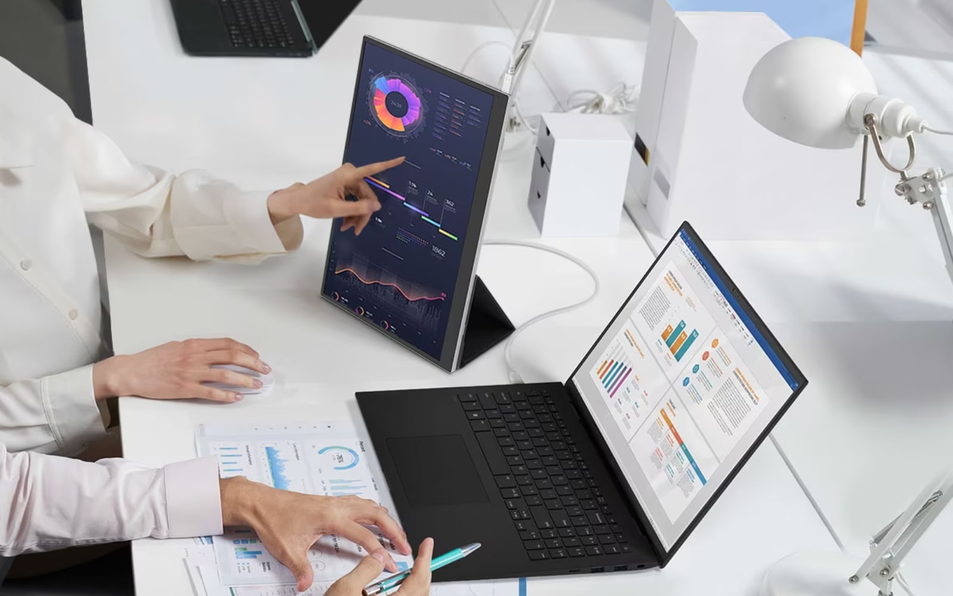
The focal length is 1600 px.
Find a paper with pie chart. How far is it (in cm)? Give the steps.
Position in the image: (293, 472)
Edges: (284, 427), (293, 583)
Size in pixels = √((293 − 284)² + (583 − 427)²) = 156 px
True size ≈ 17.7 cm
Depth = focal length × true size / size in pixels = 1600 × 17.7 / 156 = 181.5 cm
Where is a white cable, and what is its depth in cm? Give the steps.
Position in the image: (550, 313)
Edges: (510, 381), (560, 250)
Size in pixels = √((560 − 510)² + (381 − 250)²) = 140 px
True size ≈ 17.7 cm
Depth = focal length × true size / size in pixels = 1600 × 17.7 / 140 = 202.3 cm
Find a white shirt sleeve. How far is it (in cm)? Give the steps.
Position in the image: (173, 206)
Edges: (71, 166), (293, 250)
Size in pixels = √((293 − 71)² + (250 − 166)²) = 237 px
True size ≈ 31.1 cm
Depth = focal length × true size / size in pixels = 1600 × 31.1 / 237 = 210.0 cm
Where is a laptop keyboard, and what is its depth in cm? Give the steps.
Position in the image: (543, 476)
Edges: (488, 392), (593, 554)
Size in pixels = √((593 − 488)² + (554 − 392)²) = 193 px
True size ≈ 22.2 cm
Depth = focal length × true size / size in pixels = 1600 × 22.2 / 193 = 184.0 cm
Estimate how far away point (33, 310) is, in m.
1.935
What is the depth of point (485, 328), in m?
2.070
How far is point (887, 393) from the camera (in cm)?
209.7
